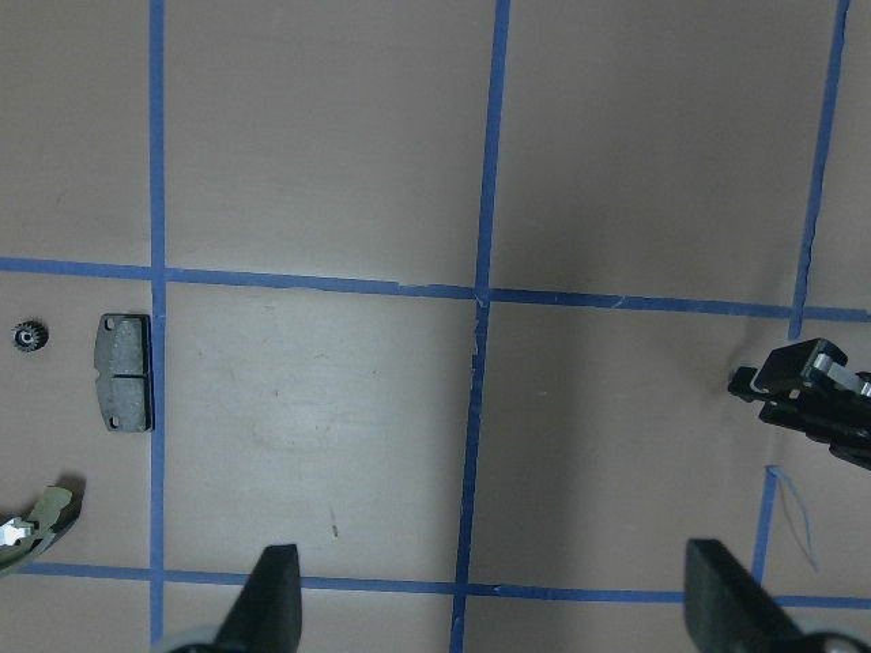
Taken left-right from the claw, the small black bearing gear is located 313 mm left.
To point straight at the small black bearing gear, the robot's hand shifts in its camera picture up.
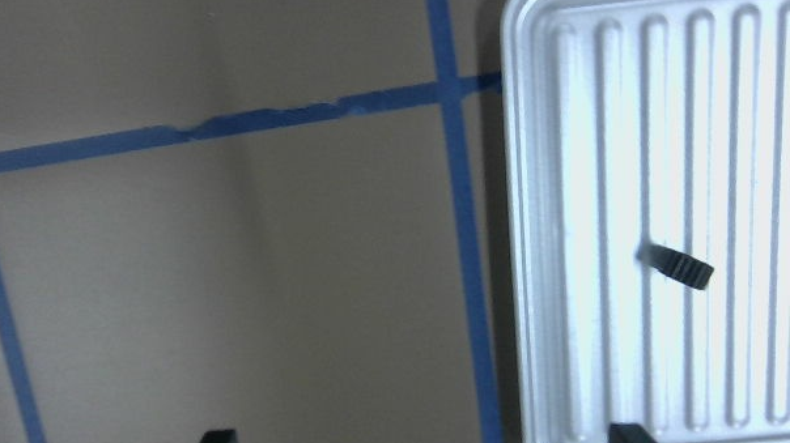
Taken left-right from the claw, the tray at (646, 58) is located 113 mm right.
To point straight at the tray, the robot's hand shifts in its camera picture up.
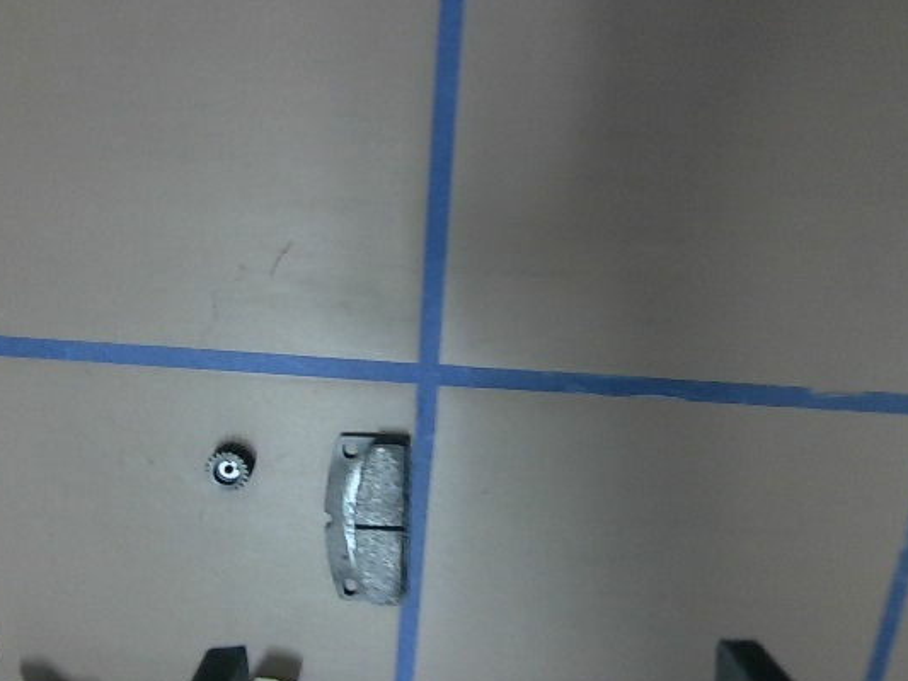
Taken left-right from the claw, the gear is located 102 mm left.
